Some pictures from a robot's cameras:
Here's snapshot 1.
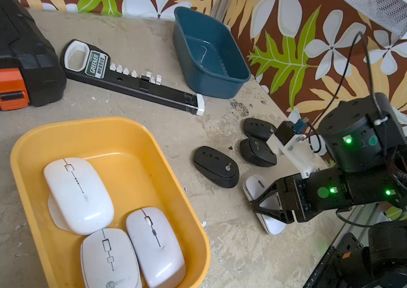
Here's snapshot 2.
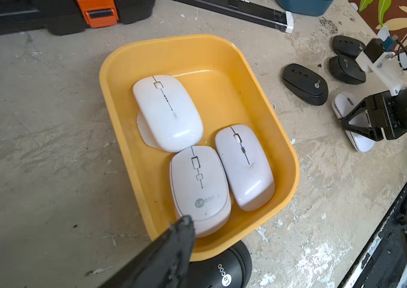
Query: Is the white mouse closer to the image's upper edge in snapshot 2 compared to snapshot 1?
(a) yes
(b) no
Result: a
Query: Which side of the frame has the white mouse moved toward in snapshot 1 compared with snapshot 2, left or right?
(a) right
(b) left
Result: b
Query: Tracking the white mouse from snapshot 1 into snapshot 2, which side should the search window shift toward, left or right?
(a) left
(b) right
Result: b
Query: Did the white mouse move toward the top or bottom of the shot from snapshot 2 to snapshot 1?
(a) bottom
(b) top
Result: a
